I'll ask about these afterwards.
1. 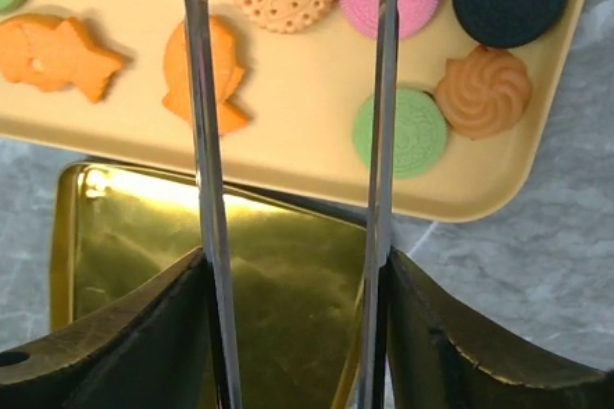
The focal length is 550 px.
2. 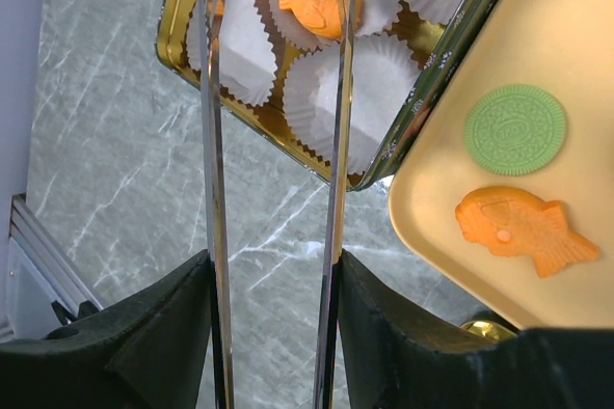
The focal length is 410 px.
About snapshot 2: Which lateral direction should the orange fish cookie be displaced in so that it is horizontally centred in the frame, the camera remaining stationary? Left
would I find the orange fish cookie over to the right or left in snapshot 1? Left
